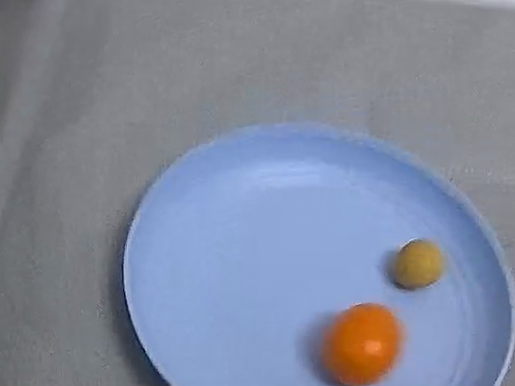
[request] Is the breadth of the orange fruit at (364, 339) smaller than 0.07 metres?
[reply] yes
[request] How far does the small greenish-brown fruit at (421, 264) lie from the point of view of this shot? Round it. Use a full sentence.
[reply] The small greenish-brown fruit at (421, 264) lies at roughly 0.33 metres from the camera.
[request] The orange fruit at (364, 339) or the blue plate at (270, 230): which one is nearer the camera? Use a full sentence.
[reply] Of the orange fruit at (364, 339) and the blue plate at (270, 230), the lower depth value goes to the orange fruit.
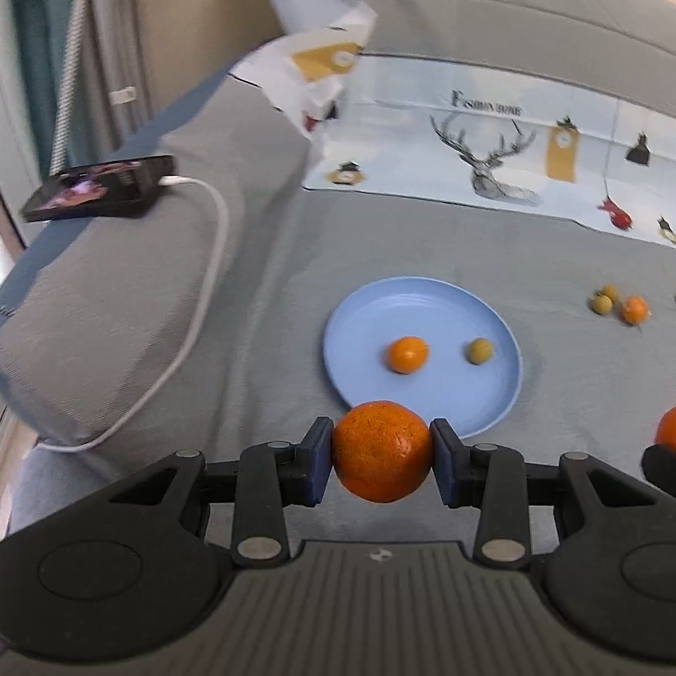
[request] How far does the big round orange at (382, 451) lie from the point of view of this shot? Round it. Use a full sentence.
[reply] The big round orange at (382, 451) lies at roughly 0.12 metres from the camera.
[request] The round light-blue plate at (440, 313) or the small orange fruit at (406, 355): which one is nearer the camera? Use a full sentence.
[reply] Of the round light-blue plate at (440, 313) and the small orange fruit at (406, 355), the lower depth value goes to the small orange fruit.
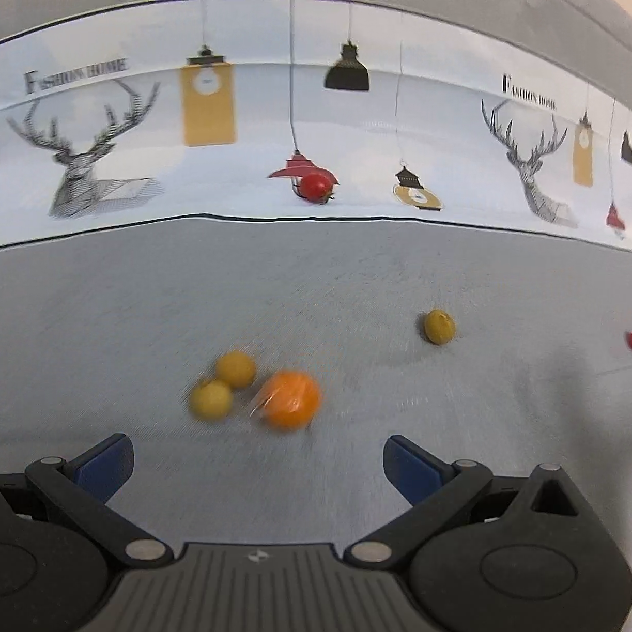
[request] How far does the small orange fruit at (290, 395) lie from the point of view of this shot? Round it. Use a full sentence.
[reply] The small orange fruit at (290, 395) lies at roughly 0.22 metres from the camera.
